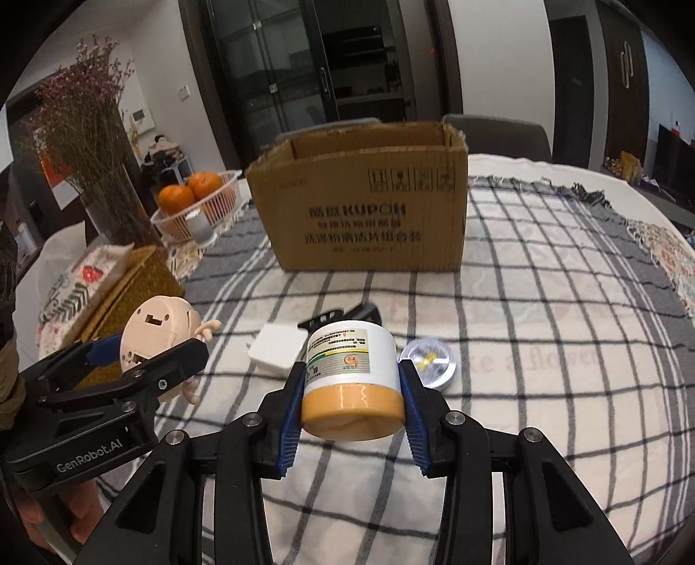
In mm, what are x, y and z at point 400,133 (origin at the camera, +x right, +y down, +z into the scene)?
(67, -224, 309)

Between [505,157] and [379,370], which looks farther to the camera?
[505,157]

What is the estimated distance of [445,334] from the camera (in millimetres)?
245

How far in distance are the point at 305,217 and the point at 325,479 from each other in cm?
25.2

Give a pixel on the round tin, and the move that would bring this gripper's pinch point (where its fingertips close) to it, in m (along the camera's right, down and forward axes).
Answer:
(428,363), offset (0.062, 0.016, 0.079)

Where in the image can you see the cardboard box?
(365, 226)

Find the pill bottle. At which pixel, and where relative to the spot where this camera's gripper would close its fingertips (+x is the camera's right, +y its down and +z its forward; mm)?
(352, 383), offset (-1, -8, -42)

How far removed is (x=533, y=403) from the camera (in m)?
0.176

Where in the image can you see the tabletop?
(543, 348)

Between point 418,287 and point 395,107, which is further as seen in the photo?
point 395,107

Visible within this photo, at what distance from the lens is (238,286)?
0.358 metres

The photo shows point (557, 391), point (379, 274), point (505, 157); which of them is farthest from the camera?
point (505, 157)

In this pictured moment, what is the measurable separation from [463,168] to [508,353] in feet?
0.568

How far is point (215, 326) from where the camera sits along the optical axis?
0.489 ft

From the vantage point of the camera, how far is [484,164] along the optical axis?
553mm

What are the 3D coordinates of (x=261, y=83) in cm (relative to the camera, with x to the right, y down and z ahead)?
(-56.7, -135.2, 120.4)

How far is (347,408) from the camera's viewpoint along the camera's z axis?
0.267 feet

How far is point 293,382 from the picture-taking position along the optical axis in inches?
3.76

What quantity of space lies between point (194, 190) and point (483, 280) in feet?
1.915

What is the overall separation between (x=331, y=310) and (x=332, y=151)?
236 mm

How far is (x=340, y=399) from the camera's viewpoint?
0.274ft
